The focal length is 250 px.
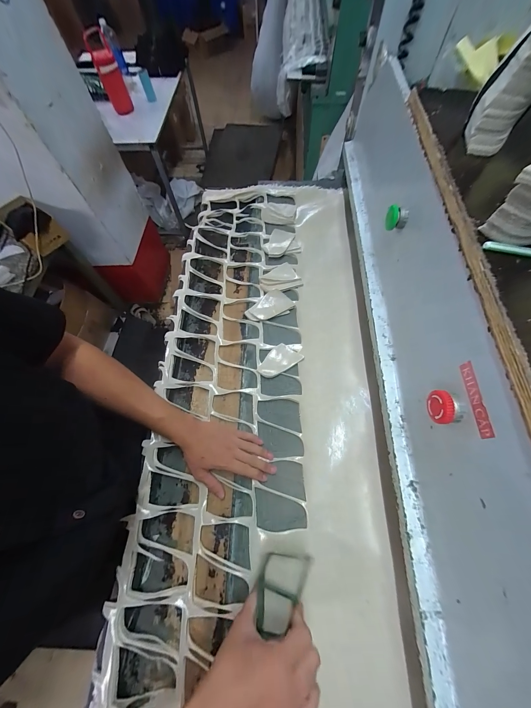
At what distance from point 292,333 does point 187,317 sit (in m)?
0.26

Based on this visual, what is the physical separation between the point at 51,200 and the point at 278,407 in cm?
158.4

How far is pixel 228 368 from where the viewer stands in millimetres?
565

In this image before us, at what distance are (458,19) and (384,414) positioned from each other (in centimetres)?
86.8

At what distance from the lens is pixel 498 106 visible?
0.29m

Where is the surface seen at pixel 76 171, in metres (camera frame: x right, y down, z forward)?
(-0.844, -0.814, 1.099)

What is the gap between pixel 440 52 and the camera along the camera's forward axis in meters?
0.57

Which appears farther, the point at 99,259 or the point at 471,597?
the point at 99,259

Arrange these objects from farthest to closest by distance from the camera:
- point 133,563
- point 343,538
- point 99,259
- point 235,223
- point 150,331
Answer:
point 150,331 → point 99,259 → point 235,223 → point 343,538 → point 133,563

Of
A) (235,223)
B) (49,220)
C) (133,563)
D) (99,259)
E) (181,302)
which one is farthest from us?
(99,259)

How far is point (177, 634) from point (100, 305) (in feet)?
6.07

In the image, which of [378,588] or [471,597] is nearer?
[471,597]

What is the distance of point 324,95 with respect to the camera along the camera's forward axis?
116.0cm

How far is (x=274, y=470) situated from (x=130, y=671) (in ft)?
1.14

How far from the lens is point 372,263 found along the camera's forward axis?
53.2cm

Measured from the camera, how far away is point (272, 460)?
46.8cm

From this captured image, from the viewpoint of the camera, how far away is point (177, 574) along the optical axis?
41.1 cm

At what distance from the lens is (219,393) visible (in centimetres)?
52.6

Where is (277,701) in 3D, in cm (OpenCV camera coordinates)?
(1.2, 35.2, 24.8)

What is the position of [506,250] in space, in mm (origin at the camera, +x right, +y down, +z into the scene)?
(248, -107, 253)

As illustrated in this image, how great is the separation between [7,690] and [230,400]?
6.032 ft

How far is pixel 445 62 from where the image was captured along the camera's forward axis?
0.59 m
